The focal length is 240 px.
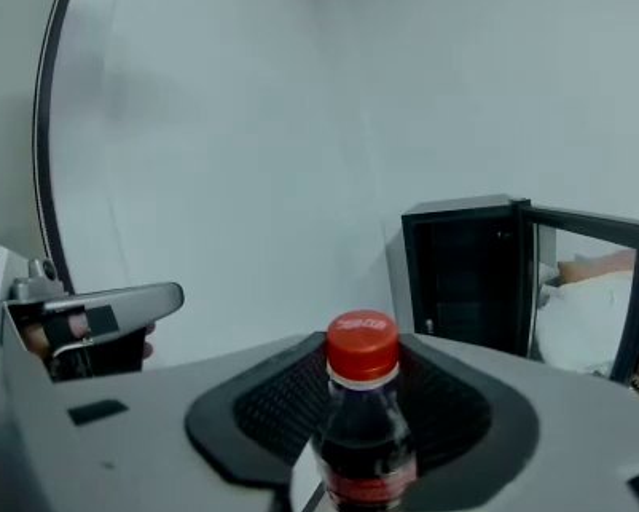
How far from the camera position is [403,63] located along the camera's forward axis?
2.724 ft

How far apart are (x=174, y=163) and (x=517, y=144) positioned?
118.7 cm

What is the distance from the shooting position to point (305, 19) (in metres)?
0.84

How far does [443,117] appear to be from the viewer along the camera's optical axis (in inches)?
32.66

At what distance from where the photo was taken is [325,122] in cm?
97.8

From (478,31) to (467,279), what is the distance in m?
1.12

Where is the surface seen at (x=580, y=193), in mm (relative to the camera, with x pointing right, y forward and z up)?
(1075, 625, 220)

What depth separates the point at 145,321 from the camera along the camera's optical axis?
0.17 meters

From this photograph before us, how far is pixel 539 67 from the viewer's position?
0.55m

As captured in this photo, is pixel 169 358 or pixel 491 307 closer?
pixel 169 358

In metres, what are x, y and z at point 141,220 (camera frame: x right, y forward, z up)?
(-0.369, 0.450, 0.060)

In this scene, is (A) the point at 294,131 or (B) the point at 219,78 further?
(A) the point at 294,131

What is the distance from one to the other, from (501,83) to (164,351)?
4.642 feet

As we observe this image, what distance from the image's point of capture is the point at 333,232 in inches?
39.93

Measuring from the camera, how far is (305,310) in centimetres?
85.1

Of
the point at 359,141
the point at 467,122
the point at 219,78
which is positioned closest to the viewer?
the point at 219,78

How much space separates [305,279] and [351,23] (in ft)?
4.12

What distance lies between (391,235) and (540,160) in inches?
29.74

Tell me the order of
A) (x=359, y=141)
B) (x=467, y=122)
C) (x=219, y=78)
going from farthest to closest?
(x=359, y=141), (x=467, y=122), (x=219, y=78)

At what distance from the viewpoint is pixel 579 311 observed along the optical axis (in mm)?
510

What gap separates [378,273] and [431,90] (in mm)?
897

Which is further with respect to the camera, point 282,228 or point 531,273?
point 282,228

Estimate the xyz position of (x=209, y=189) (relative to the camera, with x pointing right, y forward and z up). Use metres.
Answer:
(-0.278, 0.574, 0.159)
